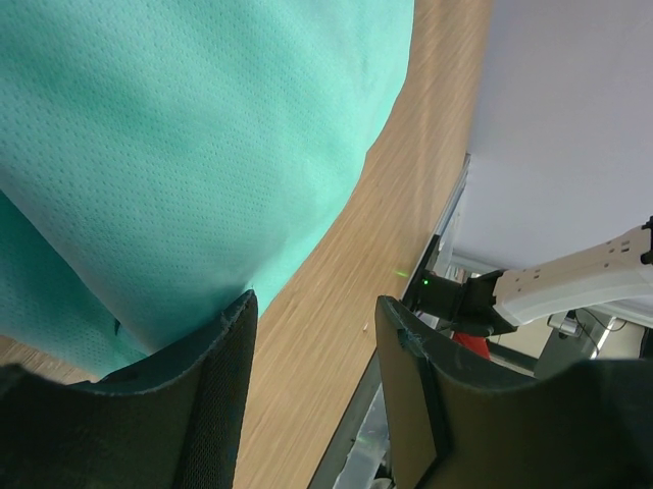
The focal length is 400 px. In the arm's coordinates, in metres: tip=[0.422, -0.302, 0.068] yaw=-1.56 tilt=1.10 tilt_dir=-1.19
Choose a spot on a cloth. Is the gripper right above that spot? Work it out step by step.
Cloth: pixel (187, 140)
Spot straight below the gripper: (271, 279)
Gap right in the picture ~ -0.034 m
Gap up in the picture ~ 0.064 m
Picture right, in the arm's axes = (cos(yaw), sin(yaw)) = (cos(-1.56), sin(-1.56)) = (0.011, -1.000)
Picture up, in the arm's axes = (-sin(yaw), cos(yaw)) = (1.000, 0.011)
Move = gap right * picture right + gap up * picture up = -0.034 * (0.011, -1.000) + 0.064 * (1.000, 0.011) = (0.064, 0.035) m
New position = tip + move = (0.422, -0.302) + (0.064, 0.035) = (0.486, -0.267) m
Length of the move = sqrt(0.064**2 + 0.035**2) = 0.073 m
Lined up (within 0.02 m)? 0.073 >= 0.02, so no
